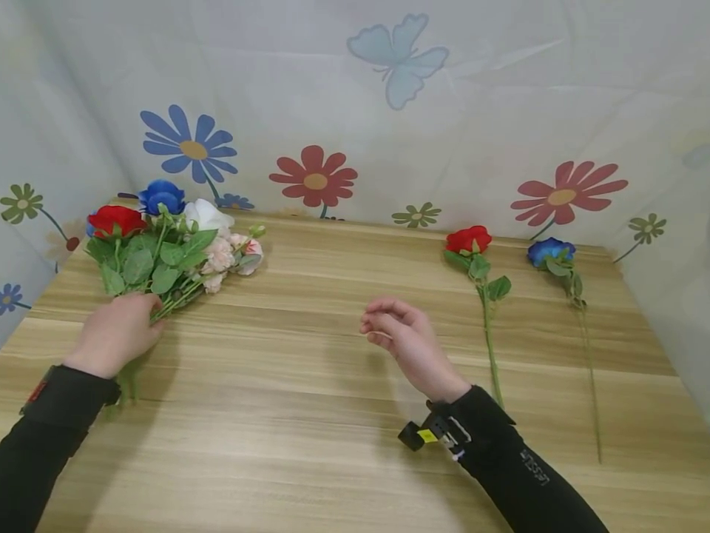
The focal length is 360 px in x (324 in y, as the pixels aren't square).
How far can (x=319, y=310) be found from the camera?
58.9 centimetres

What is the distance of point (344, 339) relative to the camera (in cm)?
55.7

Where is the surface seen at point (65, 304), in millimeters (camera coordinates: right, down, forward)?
(-438, 63, 525)

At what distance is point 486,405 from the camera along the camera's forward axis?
0.373 m

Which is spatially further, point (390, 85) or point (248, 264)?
point (248, 264)

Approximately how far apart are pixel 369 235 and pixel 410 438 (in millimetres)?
410

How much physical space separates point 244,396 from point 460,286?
1.328 feet

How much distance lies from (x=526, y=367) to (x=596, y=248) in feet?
1.227

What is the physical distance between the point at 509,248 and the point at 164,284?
2.119 feet

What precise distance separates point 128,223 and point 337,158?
0.360m

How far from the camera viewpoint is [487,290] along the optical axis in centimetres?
64.6

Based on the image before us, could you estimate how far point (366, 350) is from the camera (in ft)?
1.801

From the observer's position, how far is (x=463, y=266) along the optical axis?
2.217 ft

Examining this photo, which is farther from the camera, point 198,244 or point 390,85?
point 198,244

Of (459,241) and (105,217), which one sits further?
(459,241)

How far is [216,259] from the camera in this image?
0.555 metres

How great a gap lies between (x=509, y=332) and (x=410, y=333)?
27.2 centimetres

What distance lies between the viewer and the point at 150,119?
1.793 ft

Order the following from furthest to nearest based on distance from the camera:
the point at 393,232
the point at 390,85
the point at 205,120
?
the point at 393,232 → the point at 205,120 → the point at 390,85

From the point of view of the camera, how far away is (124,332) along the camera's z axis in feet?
1.275

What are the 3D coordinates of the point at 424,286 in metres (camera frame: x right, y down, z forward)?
(0.120, 0.039, 0.643)

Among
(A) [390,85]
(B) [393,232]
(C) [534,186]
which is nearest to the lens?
(A) [390,85]

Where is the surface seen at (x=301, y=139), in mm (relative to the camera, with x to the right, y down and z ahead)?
(-84, -218, 557)
